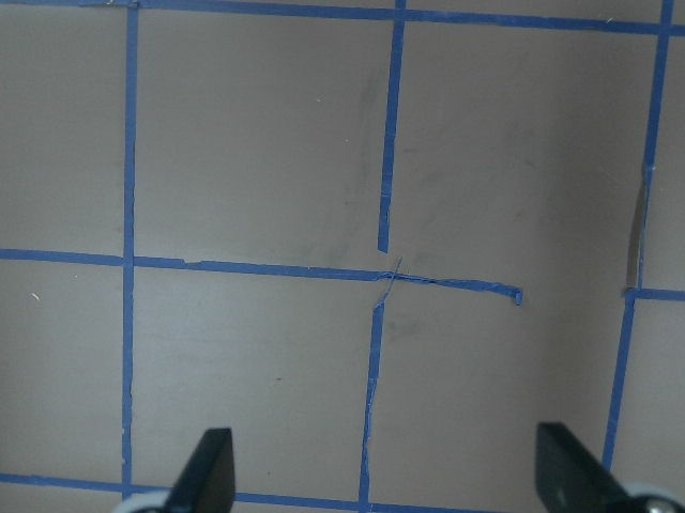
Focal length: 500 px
- What is the true 3D distance from the spot at pixel column 562, row 439 to the spot at pixel column 610, row 463?
- Approximately 446 mm
- What is the true 3D distance from the spot at pixel column 621, row 21 to the spot at pixel column 373, row 457?
- Approximately 469 mm
- What is the true 3D distance from the spot at pixel column 385, row 487 to the spot at pixel column 229, row 94?
- Approximately 416 mm
- Does the gap between the lens and the spot at pixel column 229, row 94 exceed 1000 mm? Yes or no?
- No
- Find the depth of the spot at pixel column 562, row 439.
- Approximately 132 mm
- Which is at less depth: the spot at pixel column 621, row 21 or the spot at pixel column 385, row 487?
- The spot at pixel column 621, row 21
